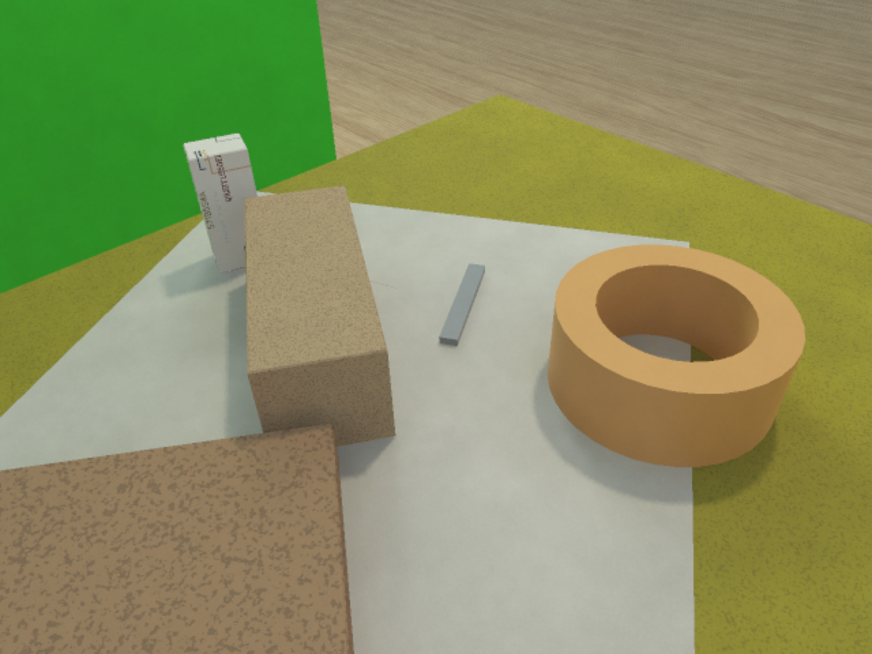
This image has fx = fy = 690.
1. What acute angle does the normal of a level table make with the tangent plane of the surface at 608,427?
around 0°
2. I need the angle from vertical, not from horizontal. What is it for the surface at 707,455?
around 0°
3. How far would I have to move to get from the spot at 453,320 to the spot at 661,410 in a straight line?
around 14 centimeters
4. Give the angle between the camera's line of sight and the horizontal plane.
around 39°
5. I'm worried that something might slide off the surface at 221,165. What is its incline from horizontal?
around 90°
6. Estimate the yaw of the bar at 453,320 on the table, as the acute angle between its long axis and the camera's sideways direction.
around 75°
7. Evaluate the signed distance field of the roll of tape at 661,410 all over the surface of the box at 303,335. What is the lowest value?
around 8 centimeters
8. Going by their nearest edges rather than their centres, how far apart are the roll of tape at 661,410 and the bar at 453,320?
around 5 centimeters
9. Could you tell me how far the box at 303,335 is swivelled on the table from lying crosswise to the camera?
around 77°
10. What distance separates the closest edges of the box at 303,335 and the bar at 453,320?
around 4 centimeters
